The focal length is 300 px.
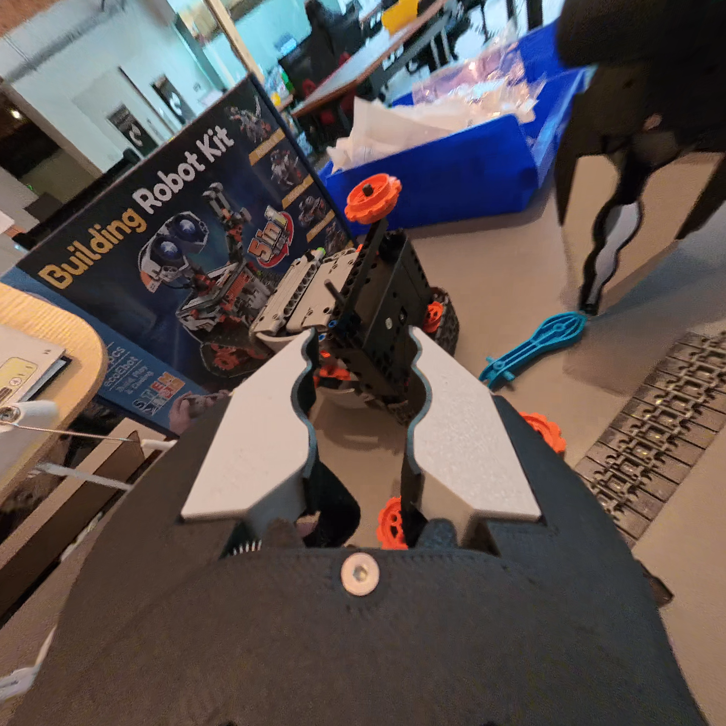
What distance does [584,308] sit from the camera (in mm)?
230

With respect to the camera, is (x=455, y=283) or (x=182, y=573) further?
(x=455, y=283)

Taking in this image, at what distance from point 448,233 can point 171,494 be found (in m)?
0.405

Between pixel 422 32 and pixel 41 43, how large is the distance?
19.865 ft

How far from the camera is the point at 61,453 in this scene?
222.8 centimetres

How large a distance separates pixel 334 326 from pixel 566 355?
0.176m

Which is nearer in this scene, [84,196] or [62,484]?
[62,484]

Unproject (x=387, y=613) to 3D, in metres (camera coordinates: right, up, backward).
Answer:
(0.004, -0.037, -0.045)

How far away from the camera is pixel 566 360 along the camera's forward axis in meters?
0.224

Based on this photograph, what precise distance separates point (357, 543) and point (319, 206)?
338 millimetres

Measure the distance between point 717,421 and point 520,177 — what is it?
0.265 m

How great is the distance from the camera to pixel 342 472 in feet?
0.847

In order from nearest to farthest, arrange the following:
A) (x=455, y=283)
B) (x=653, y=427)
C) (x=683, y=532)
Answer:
(x=683, y=532) → (x=653, y=427) → (x=455, y=283)

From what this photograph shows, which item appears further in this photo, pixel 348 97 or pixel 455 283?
pixel 348 97

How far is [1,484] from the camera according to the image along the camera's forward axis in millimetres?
182

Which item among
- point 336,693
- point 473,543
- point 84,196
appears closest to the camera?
point 336,693

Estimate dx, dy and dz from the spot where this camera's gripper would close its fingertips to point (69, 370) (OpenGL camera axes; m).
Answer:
(-0.208, -0.021, -0.064)

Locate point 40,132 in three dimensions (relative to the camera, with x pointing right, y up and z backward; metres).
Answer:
(-5.005, 3.568, -4.723)

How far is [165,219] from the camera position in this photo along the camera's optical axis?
27.5cm

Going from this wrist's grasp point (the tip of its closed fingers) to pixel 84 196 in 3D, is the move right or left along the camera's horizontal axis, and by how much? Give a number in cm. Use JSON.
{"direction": "left", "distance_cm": 87.8}

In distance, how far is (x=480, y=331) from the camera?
0.276 meters

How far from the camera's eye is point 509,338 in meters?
0.257

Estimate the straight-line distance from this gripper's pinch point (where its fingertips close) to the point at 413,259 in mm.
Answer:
112

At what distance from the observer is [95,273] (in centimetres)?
26.2

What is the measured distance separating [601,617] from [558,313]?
0.816ft

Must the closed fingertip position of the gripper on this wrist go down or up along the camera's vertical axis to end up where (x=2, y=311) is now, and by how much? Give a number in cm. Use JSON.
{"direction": "up", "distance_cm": 2.2}

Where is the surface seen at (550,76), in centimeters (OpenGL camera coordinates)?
(23.2, 35.4, -37.6)
